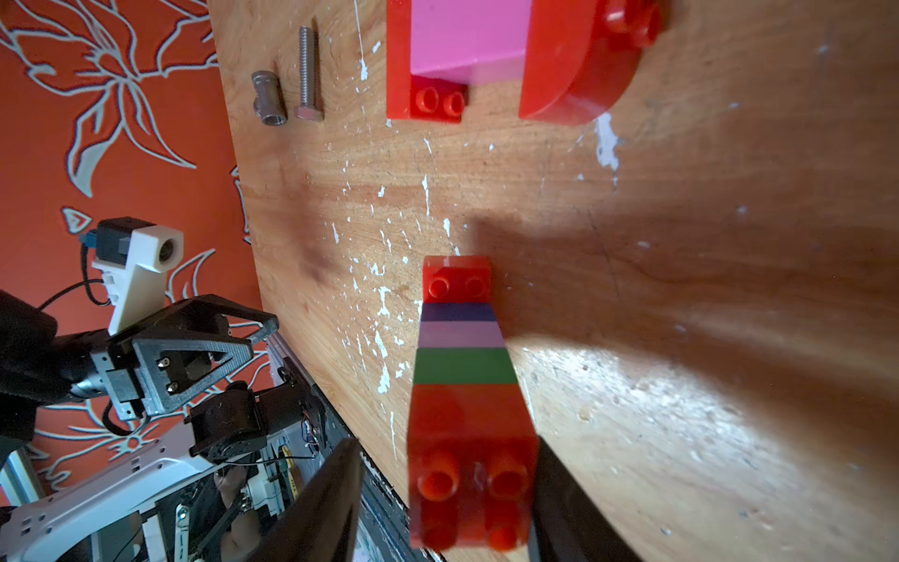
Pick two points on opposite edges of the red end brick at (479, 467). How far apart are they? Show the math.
Real size ≈ 3.1 cm
Opposite edges: (408, 467), (535, 467)
Size in the image = 535 - 408 = 127 px
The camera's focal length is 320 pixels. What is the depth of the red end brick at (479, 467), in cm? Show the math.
Depth = focal length × real size / size in the image = 320 × 3.1 / 127 = 7.8 cm
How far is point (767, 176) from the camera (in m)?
0.081
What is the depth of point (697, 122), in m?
0.089
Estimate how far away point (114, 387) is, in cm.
25.1
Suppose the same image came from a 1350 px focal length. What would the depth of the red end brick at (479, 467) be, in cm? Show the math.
Depth = focal length × real size / size in the image = 1350 × 3.1 / 127 = 33.0 cm
